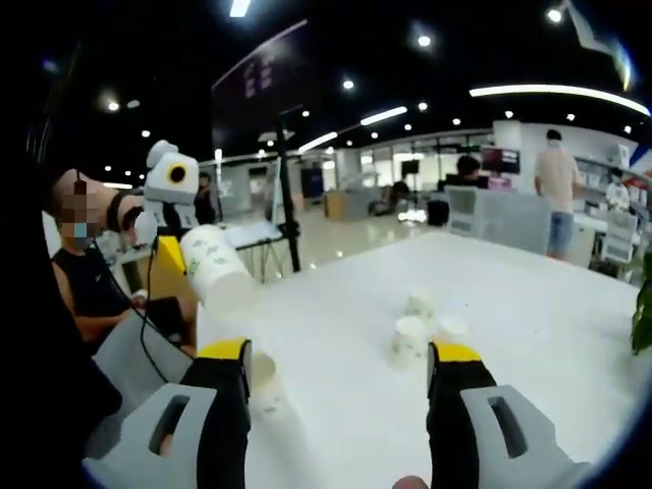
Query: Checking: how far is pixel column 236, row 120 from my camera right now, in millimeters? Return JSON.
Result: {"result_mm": 668}
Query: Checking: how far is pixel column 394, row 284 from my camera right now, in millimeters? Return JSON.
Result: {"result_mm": 613}
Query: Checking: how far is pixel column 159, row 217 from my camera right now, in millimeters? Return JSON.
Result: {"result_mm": 193}
